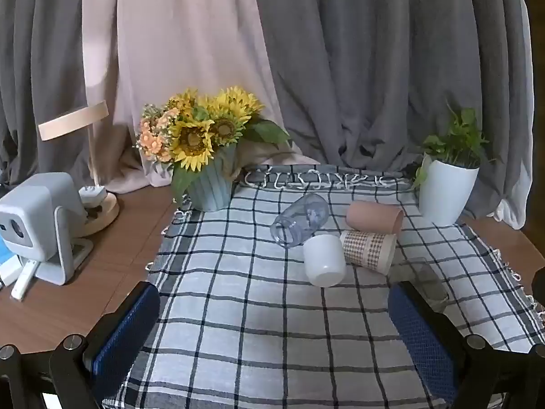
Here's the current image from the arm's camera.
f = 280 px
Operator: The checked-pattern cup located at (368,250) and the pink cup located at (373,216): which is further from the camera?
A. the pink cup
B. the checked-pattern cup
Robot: A. the pink cup
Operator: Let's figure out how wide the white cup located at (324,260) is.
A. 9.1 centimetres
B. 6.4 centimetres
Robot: B. 6.4 centimetres
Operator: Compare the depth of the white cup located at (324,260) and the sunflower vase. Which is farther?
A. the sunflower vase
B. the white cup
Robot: A. the sunflower vase
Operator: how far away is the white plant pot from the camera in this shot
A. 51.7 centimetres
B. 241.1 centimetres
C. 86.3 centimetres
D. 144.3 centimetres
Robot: A. 51.7 centimetres
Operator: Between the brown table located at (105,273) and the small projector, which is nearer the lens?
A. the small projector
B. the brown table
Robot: A. the small projector
